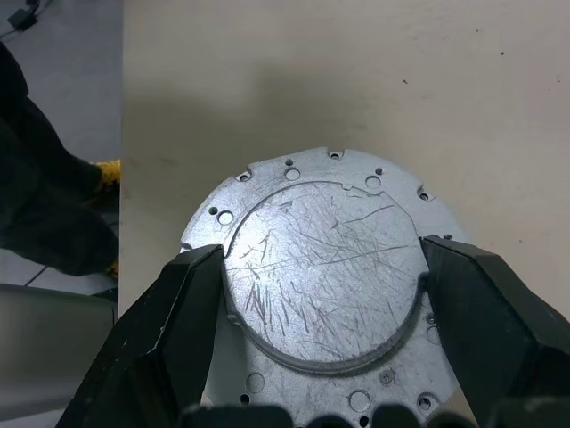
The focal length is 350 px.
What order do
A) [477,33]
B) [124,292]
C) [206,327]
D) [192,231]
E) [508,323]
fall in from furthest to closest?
[477,33]
[124,292]
[192,231]
[206,327]
[508,323]

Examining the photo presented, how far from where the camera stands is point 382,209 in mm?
103

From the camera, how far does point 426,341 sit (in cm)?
8.8

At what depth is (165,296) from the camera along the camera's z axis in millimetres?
69

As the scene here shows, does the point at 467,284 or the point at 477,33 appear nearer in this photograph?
the point at 467,284

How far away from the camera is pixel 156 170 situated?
167 millimetres

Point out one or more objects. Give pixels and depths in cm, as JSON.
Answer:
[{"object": "lid", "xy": [325, 267], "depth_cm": 9.6}]

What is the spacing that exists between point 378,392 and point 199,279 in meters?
0.050

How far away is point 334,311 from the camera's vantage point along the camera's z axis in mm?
90

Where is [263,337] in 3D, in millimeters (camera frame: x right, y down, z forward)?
(-4, 31, 88)

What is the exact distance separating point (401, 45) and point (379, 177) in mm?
110

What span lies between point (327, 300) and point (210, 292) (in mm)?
30

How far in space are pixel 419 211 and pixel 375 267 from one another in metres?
0.024

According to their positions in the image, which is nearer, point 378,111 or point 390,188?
point 390,188

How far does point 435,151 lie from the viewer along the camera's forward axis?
0.497 ft

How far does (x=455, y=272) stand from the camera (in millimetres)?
82

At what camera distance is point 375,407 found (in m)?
0.081

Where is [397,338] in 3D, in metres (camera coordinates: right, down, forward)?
(0.030, 0.031, 0.088)
